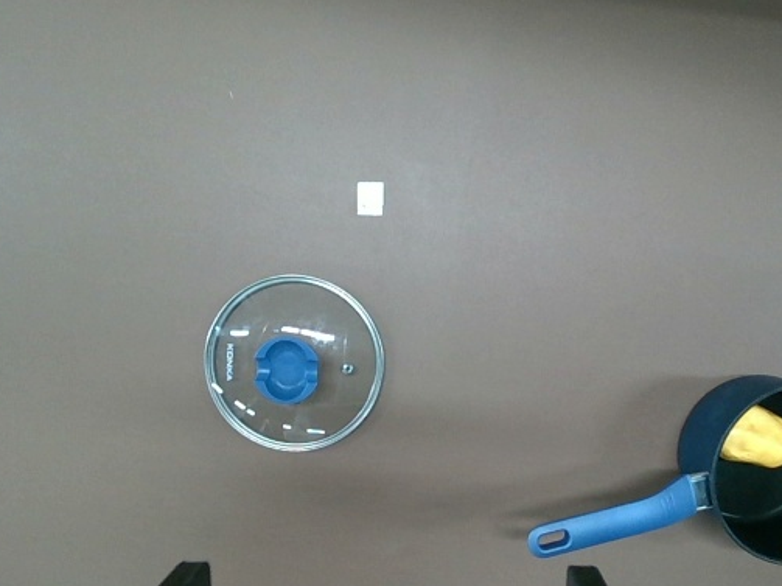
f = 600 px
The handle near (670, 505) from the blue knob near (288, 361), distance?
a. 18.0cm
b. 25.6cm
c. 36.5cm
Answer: c.
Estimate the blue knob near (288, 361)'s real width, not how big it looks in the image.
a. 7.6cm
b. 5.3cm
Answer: b.
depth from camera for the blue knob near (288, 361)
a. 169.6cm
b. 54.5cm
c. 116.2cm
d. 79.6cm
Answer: b.
